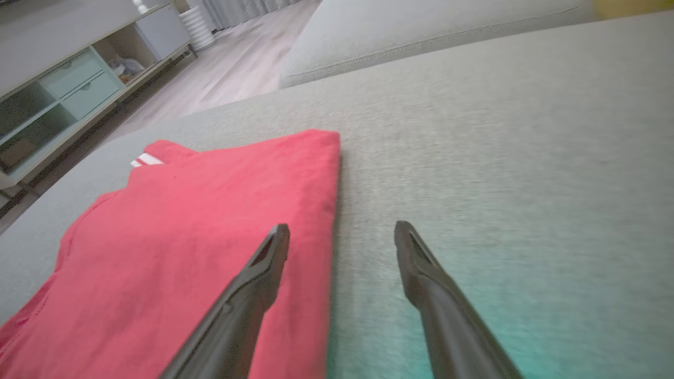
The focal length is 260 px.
The picture puts point 191,217 at a depth of 0.130 m.
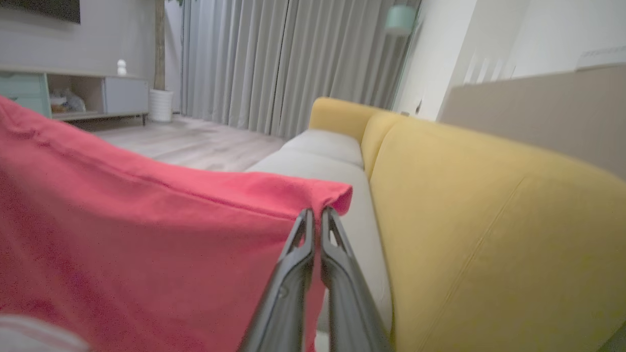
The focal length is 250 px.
The picture puts the low pale cabinet at 65,92 at a depth of 2.044 m.
